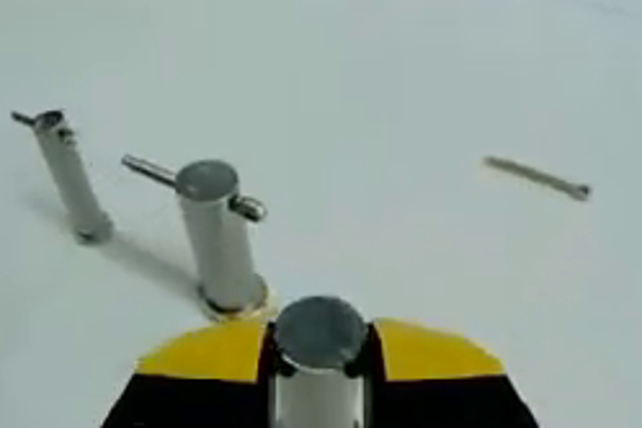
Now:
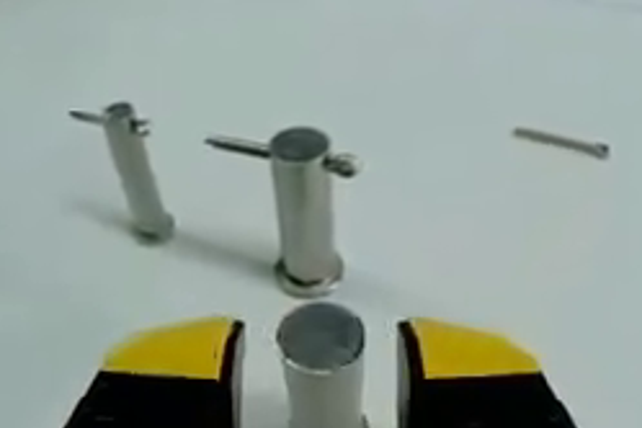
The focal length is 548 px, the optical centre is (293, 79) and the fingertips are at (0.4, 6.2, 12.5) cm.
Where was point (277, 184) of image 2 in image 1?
[187, 217]
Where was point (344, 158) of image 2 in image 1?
[248, 203]
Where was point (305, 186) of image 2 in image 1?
[219, 220]
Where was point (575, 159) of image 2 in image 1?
[550, 197]
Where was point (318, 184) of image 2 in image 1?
[228, 222]
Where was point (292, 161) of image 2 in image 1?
[194, 199]
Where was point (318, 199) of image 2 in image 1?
[224, 239]
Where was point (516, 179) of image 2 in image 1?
[485, 209]
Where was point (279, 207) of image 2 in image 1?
[192, 238]
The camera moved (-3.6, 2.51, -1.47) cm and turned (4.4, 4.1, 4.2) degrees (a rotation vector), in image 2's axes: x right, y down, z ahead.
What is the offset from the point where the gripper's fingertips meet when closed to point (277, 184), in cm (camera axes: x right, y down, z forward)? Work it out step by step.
In image 1: (187, 217)
Lens distortion: small
Corrected for the turn = (187, 217) rotated by (-4.4, -4.1, -4.2) degrees = (155, 275)
Parallax in x = 155 - 277 = -122 px
Pixels from centre = 155 - 293 = -138 px
Depth = (focal length × move right - pixels from centre × move ahead) / parallax = (548 × (-3.6) - (-138) × (-1.47)) / (-122) = (-1972.8 - 202.86) / (-122) = -2175.66 / (-122) = 17.8 cm
Right of the camera = (x - centre x) × depth / focal length = (277 - 293) × 17.8 / 548 = -0.5 cm
Down from the camera = (y - centre y) × depth / focal length = (184 - 79) × 17.8 / 548 = 3.4 cm
From the fingertips = (right, down, depth) - fingertips = (-0.5, 3.4, 17.8) - (0.4, 6.2, 12.5) = (-0.9, -2.8, 5.3) cm
Between the fingers? no
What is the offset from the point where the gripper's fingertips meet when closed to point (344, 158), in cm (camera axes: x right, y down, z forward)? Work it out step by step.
In image 1: (248, 203)
Lens distortion: small
Corrected for the turn = (248, 203) rotated by (-4.4, -4.1, -4.2) degrees = (218, 254)
Parallax in x = 218 - 344 = -126 px
Pixels from centre = 218 - 293 = -75 px
Depth = (focal length × move right - pixels from centre × move ahead) / parallax = (548 × (-3.6) - (-75) × (-1.47)) / (-126) = (-1972.8 - 110.25) / (-126) = -2083.05 / (-126) = 16.5 cm
Right of the camera = (x - centre x) × depth / focal length = (344 - 293) × 16.5 / 548 = 1.5 cm
Down from the camera = (y - centre y) × depth / focal length = (158 - 79) × 16.5 / 548 = 2.4 cm
From the fingertips = (right, down, depth) - fingertips = (1.5, 2.4, 16.5) - (0.4, 6.2, 12.5) = (1.1, -3.8, 4.0) cm
Between the fingers? no
